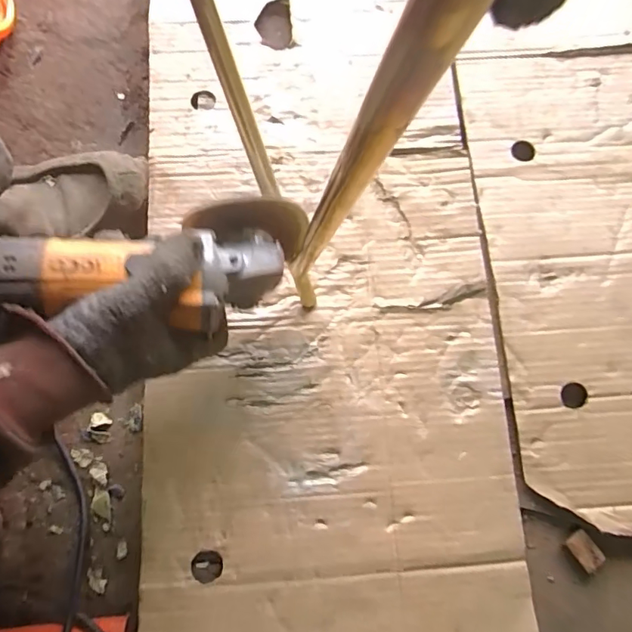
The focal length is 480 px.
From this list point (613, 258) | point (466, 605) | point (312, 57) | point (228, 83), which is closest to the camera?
point (228, 83)

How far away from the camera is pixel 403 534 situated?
421 millimetres

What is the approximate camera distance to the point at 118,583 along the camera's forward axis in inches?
17.10

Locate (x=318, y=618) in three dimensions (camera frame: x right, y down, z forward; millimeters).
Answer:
(2, 252, 401)

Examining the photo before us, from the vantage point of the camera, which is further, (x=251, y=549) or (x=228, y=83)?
(x=251, y=549)

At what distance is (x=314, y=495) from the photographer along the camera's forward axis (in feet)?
1.400

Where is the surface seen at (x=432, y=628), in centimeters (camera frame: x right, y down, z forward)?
(9.7, 26.1, 40.1)

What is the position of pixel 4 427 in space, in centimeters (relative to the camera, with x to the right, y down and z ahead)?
(-17.7, 6.4, 27.4)

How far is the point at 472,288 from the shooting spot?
0.473m

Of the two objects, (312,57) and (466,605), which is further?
(312,57)

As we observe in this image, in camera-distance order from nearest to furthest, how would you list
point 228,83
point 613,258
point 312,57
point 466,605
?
point 228,83, point 466,605, point 613,258, point 312,57

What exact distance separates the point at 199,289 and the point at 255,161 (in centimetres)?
11.5

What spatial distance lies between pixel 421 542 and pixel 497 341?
0.645 feet

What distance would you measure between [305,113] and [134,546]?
0.467 metres

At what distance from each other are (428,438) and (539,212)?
26.1cm

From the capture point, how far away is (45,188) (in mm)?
486

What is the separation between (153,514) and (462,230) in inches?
15.49

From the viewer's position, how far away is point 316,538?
16.46 inches

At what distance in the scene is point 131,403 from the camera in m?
0.474

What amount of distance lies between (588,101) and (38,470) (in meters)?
0.687

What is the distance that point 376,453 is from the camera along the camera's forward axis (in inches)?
17.26

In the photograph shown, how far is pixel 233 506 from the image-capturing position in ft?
1.376

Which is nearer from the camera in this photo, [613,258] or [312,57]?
[613,258]
